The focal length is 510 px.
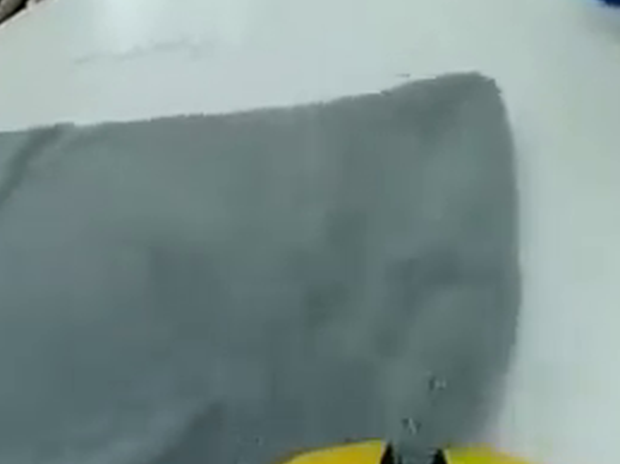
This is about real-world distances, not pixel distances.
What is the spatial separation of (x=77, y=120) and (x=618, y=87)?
0.401m

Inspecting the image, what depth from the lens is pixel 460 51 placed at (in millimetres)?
347

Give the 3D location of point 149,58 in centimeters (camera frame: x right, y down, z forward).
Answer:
(-15.8, -16.1, 44.8)

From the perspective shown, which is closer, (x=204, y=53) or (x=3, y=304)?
(x=3, y=304)

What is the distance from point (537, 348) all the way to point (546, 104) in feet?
0.582

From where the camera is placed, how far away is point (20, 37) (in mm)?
699

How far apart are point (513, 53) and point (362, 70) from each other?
0.371 feet

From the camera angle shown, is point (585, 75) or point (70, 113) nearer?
point (585, 75)

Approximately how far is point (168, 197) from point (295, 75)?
0.169 metres

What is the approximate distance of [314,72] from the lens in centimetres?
35.2

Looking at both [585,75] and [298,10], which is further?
[298,10]

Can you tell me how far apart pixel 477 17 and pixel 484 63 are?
0.336 ft

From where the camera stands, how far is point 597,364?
149 millimetres

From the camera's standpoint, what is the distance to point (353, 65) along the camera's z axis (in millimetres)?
354

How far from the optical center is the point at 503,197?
19.2 cm

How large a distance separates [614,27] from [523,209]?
0.909 feet

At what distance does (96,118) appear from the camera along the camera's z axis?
1.207ft

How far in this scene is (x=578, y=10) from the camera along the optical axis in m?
0.394

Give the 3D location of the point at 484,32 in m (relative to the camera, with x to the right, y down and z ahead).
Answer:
(0.137, -0.162, 0.369)

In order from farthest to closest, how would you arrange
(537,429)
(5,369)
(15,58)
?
(15,58) > (5,369) > (537,429)

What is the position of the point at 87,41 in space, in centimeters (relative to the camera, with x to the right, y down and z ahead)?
(-28.5, -22.7, 55.6)

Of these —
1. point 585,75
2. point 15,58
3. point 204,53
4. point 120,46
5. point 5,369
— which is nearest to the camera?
point 5,369

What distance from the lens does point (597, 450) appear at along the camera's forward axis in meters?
0.127
